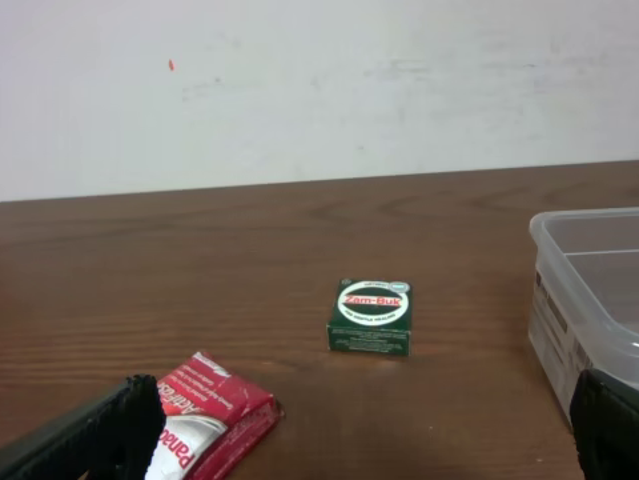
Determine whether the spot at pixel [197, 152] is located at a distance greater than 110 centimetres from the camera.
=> no
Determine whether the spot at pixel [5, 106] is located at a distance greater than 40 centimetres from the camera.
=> yes
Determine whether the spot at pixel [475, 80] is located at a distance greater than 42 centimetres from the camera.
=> yes
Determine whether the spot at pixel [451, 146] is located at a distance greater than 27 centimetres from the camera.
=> yes
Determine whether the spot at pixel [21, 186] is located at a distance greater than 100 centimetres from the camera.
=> no
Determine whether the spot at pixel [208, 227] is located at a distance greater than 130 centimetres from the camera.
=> no
